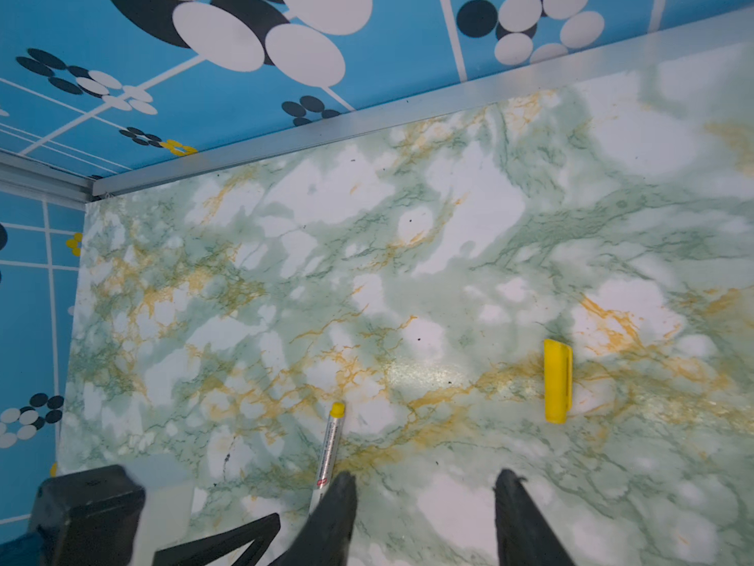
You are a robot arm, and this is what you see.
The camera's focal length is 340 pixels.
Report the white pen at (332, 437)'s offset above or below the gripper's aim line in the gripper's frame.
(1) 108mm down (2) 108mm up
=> (1)
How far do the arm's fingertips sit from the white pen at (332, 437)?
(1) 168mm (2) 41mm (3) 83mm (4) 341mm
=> (1)
